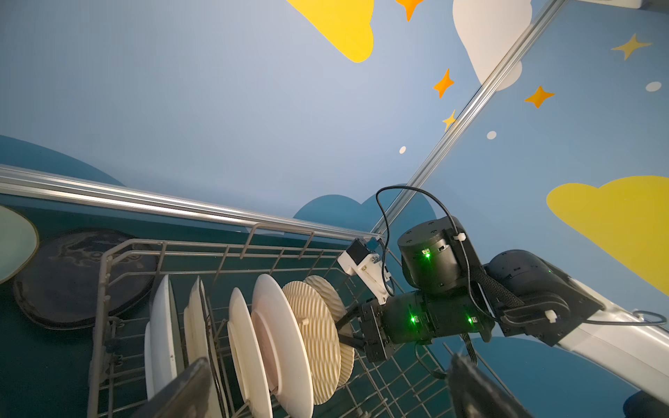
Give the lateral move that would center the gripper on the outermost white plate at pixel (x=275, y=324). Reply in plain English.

Should be 0.065 m to the left.

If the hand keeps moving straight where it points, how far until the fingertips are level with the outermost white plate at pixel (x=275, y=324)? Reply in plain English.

Around 0.152 m to go.

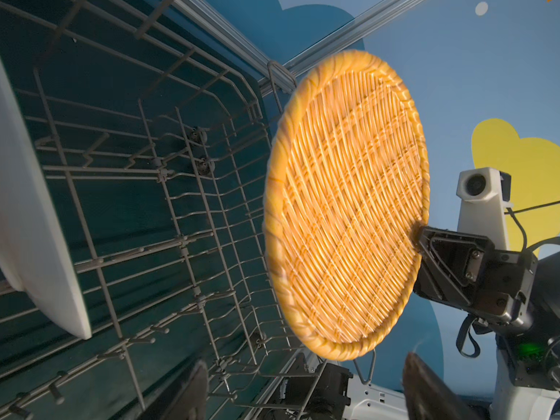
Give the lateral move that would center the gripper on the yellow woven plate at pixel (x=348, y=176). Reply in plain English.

Should be 0.028 m to the right.

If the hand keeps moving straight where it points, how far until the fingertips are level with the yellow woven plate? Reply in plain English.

Around 0.086 m to go.

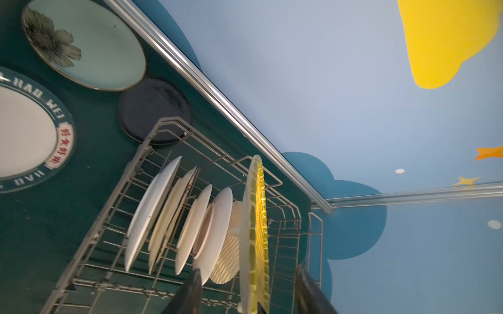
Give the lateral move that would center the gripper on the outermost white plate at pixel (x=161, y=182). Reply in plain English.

Should be 0.123 m to the left.

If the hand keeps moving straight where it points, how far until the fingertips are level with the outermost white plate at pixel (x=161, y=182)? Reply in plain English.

Around 0.163 m to go.

